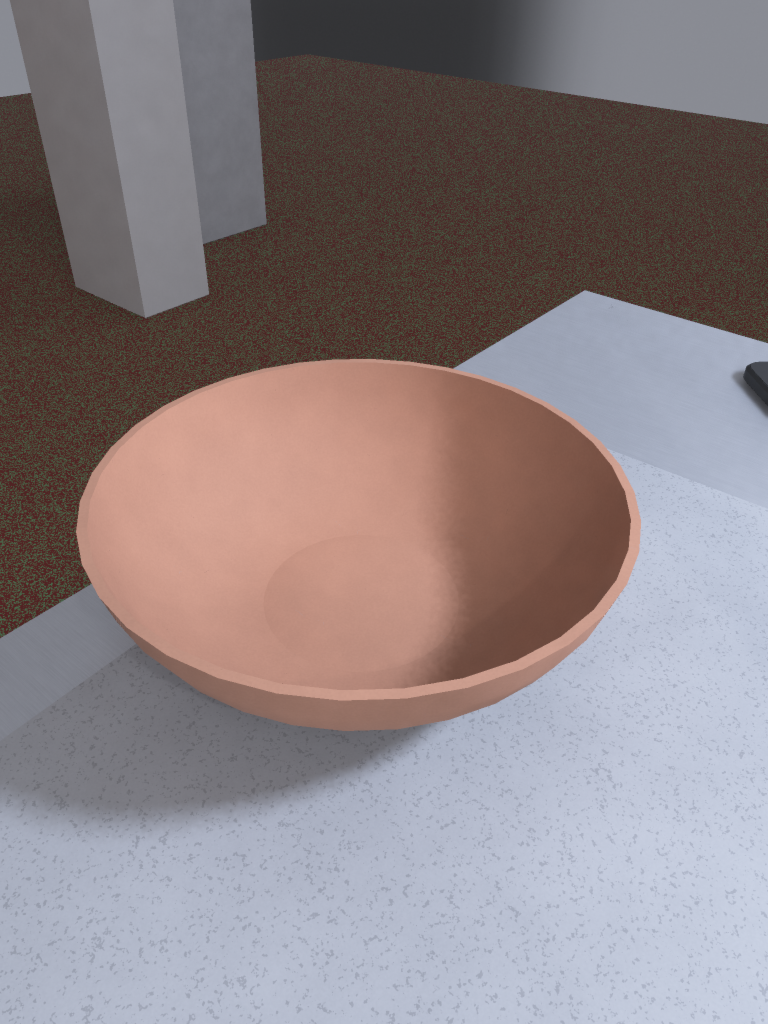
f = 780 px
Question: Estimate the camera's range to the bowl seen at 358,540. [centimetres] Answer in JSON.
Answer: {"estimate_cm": 30.3}

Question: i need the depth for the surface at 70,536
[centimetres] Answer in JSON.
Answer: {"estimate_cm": 127.9}

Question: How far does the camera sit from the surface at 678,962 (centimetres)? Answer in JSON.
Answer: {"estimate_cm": 18.6}

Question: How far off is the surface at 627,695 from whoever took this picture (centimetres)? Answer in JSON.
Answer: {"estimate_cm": 25.0}

